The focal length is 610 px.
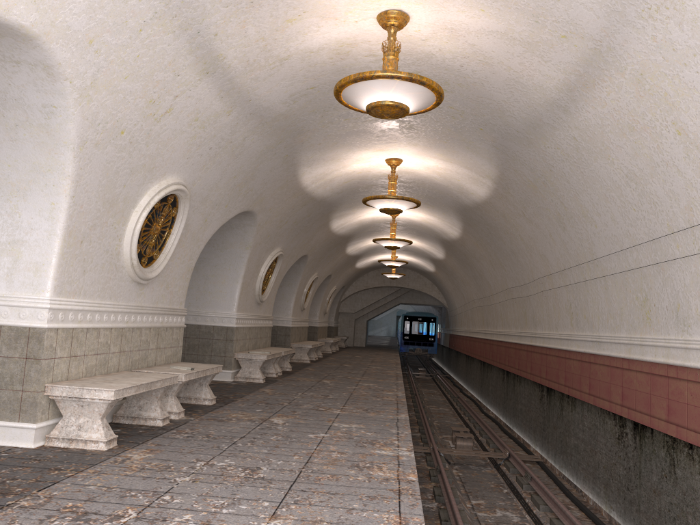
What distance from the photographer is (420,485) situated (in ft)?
27.8

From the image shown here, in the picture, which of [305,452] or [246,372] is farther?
[246,372]

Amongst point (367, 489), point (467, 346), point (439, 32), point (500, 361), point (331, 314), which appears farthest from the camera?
point (331, 314)

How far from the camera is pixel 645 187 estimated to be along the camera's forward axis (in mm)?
5765

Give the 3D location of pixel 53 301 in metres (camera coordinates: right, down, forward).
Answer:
(-2.50, 0.33, 5.11)

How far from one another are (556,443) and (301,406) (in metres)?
4.64

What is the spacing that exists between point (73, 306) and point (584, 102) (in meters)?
5.07

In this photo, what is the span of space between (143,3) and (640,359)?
5.88 m

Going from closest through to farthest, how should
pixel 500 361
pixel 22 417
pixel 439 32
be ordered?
pixel 22 417, pixel 439 32, pixel 500 361

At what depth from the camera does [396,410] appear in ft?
27.8

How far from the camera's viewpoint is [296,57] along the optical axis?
6.14m

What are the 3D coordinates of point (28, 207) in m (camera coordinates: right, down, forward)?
(-2.69, -0.46, 5.08)

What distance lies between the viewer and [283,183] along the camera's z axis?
32.0 feet

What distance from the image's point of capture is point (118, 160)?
5.49 meters

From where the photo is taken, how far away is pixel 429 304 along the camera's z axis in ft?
104

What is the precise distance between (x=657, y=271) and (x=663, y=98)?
6.73ft

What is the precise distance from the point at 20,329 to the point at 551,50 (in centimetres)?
513

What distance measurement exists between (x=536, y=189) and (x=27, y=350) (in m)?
6.56

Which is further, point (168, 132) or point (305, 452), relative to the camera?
point (168, 132)

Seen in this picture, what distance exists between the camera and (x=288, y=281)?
55.4 feet

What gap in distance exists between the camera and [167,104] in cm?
557

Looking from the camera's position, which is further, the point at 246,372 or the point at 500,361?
the point at 500,361

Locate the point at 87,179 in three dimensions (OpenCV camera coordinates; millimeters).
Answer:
(-2244, -711, 5190)
